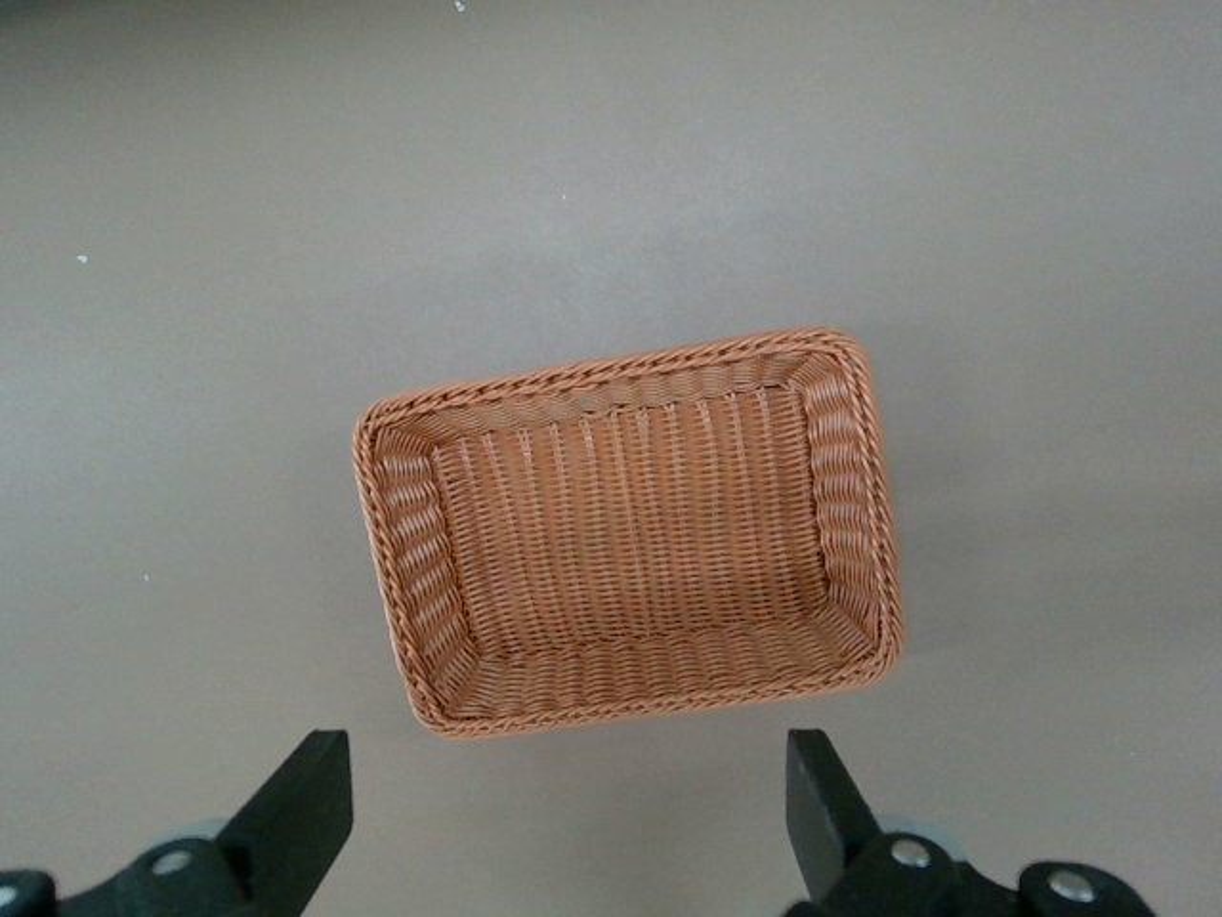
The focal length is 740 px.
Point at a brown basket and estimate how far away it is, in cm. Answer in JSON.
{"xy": [646, 533], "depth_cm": 54.7}
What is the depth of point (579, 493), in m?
0.545
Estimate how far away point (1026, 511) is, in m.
0.538
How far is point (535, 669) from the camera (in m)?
0.549
